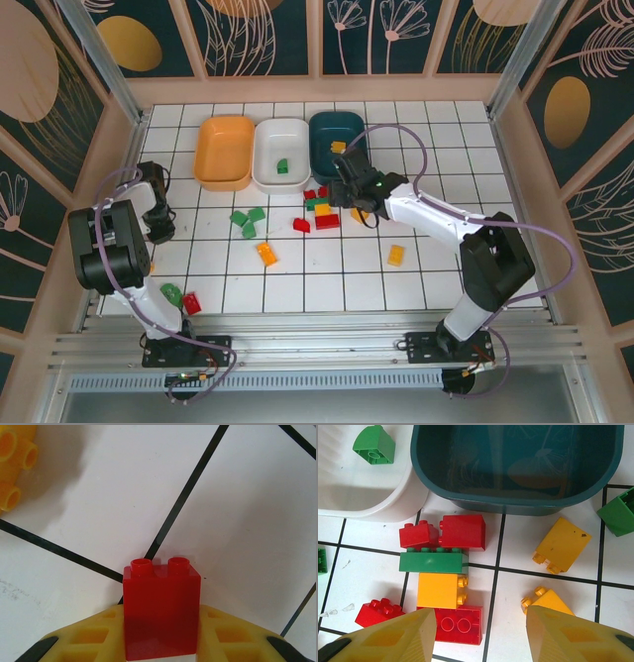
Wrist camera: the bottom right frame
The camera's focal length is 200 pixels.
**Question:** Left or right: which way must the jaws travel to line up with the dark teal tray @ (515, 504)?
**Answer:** Going by the photo, right.

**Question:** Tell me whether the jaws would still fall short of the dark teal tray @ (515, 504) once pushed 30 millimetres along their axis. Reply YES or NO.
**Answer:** YES

